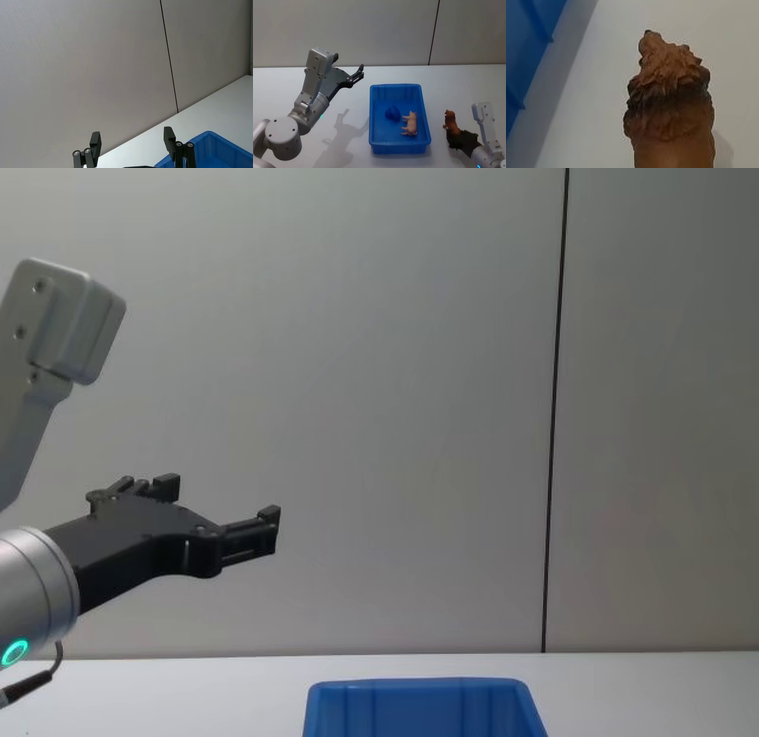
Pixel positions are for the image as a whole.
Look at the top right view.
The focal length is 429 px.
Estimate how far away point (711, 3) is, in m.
0.264
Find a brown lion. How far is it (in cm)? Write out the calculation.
Position in the image: (670, 145)
Edges: (634, 158), (713, 156)
Span in the image = sqrt((713 - 634)^2 + (158 - 156)^2) = 79 px
Physical span: about 3.1 cm
Depth = focal length * physical span / span in the image = 429 * 3.1 / 79 = 16.8 cm
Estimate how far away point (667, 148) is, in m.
0.161
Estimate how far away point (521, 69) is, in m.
0.222
